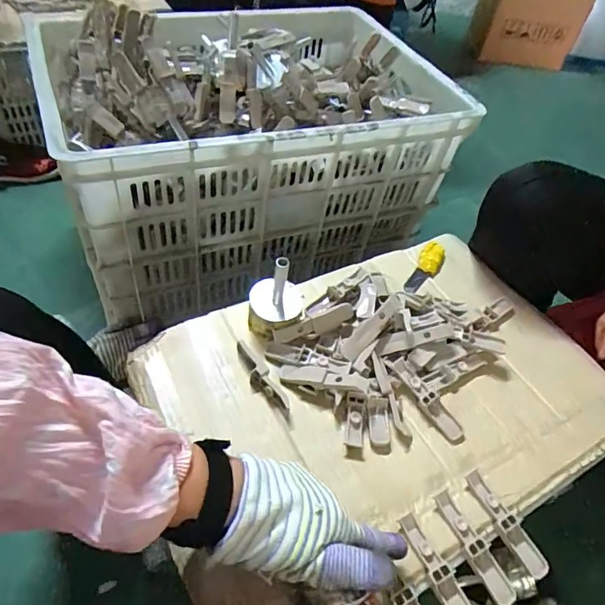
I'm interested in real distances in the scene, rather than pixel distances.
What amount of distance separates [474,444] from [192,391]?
30.5 centimetres

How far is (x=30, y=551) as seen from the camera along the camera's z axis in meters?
0.614

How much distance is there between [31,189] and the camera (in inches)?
43.15

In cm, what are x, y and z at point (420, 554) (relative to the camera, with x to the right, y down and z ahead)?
(10.4, 22.2, 42.2)

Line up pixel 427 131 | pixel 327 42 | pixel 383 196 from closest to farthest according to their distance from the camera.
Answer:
1. pixel 427 131
2. pixel 383 196
3. pixel 327 42

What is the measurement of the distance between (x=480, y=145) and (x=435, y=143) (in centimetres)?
110.1

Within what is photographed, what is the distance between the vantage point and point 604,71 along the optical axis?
193.0 cm

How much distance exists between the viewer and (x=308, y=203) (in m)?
0.784

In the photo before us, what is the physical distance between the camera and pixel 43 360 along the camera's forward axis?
0.275 metres

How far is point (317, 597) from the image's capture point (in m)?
0.337

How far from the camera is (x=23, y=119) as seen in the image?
107.0cm

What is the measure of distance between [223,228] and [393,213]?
1.089 ft

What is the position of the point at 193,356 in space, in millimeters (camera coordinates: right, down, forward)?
(-126, 62, 531)

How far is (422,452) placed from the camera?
487 millimetres

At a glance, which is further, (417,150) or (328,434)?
(417,150)

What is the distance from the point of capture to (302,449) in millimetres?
472

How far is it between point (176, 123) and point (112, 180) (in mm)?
121

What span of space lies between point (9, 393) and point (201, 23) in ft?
2.604

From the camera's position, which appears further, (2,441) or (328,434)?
(328,434)

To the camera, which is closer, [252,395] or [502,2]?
[252,395]

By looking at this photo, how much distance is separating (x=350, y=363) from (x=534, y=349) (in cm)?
26.1

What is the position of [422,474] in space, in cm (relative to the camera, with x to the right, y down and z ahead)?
(11.9, 17.1, 47.1)

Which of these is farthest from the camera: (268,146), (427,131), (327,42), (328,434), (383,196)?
(327,42)
